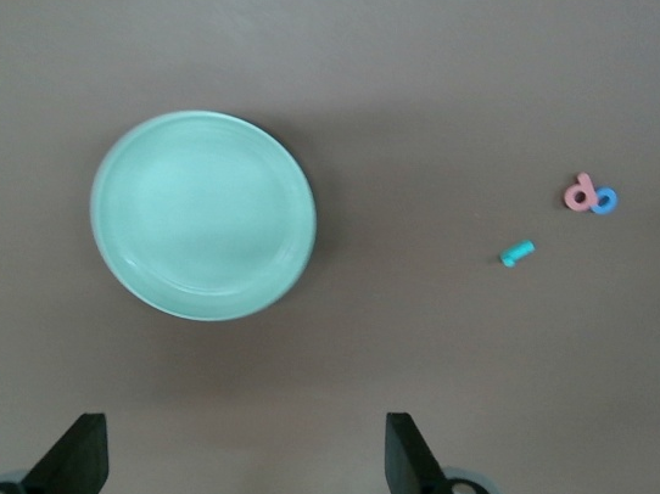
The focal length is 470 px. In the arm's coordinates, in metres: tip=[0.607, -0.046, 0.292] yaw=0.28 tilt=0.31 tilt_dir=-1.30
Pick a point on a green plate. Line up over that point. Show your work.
Green plate: pixel (203, 217)
Where the gripper would land: (265, 190)
Offset right in the picture ≈ -0.058 m
Offset up in the picture ≈ -0.025 m
Picture right, in the arm's axes = (cos(yaw), sin(yaw)) = (cos(0.28), sin(0.28)) = (0.961, 0.276)
Picture up, in the arm's axes = (-sin(yaw), cos(yaw)) = (-0.276, 0.961)
Move = offset right × picture right + offset up × picture up = -0.058 × (0.961, 0.276) + (-0.025) × (-0.276, 0.961) = (-0.049, -0.040) m
Goal = tip + move = (0.607, -0.046) + (-0.049, -0.040) = (0.558, -0.086) m
Length of the move = √((-0.049)² + (-0.040)²) = 0.063 m
Lined up before the move (within 0.02 m)? 0.063 ≥ 0.02, so no
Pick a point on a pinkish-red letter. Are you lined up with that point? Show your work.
Pinkish-red letter: pixel (579, 195)
Where the gripper would land: (265, 190)
Offset right in the picture ≈ 0.293 m
Offset up in the picture ≈ -0.011 m
Picture right, in the arm's axes = (cos(yaw), sin(yaw)) = (cos(0.28), sin(0.28)) = (0.961, 0.276)
Picture up, in the arm's axes = (-sin(yaw), cos(yaw)) = (-0.276, 0.961)
Move = offset right × picture right + offset up × picture up = 0.293 × (0.961, 0.276) + (-0.011) × (-0.276, 0.961) = (0.285, 0.070) m
Goal = tip + move = (0.607, -0.046) + (0.285, 0.070) = (0.892, 0.024) m
Length of the move = √(0.285² + 0.070²) = 0.293 m
Lined up (within 0.02 m)? 0.293 ≥ 0.02, so no
